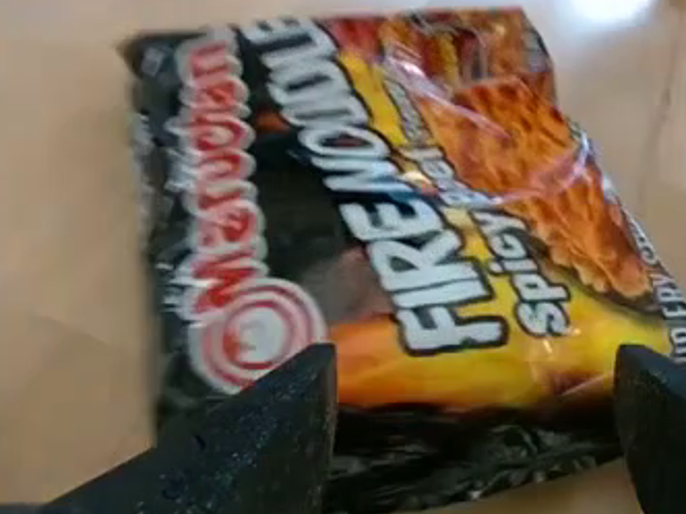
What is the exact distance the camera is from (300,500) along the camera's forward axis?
0.283 ft

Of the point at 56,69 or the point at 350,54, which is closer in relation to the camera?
the point at 350,54

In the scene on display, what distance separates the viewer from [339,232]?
145 millimetres

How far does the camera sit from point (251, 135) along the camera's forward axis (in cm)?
16.4

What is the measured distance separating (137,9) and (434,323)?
0.542ft

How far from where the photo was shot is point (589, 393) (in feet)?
0.431

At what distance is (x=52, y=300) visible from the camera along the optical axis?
16.7 centimetres

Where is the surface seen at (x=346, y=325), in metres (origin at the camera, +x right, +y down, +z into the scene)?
(0.001, 0.013, 0.133)

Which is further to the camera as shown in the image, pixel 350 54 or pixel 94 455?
pixel 350 54

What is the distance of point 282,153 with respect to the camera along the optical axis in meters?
0.159

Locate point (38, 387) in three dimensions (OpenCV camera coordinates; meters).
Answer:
(-0.066, 0.029, 0.154)

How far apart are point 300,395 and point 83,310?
98 mm

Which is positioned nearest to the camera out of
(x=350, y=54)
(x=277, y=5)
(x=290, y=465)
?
(x=290, y=465)

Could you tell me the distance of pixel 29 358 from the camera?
6.22 inches

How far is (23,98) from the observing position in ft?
0.672

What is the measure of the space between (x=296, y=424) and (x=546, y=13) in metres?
0.227

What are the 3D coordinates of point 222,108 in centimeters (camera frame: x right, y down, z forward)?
(-3.0, -3.7, 17.1)

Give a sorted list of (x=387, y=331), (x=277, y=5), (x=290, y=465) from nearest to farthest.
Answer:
(x=290, y=465) < (x=387, y=331) < (x=277, y=5)

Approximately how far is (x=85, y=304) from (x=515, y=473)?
0.107m

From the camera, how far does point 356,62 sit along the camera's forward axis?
178mm

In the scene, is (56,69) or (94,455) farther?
(56,69)

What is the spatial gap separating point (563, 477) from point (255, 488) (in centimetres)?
10.2

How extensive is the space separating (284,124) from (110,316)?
6.2 centimetres
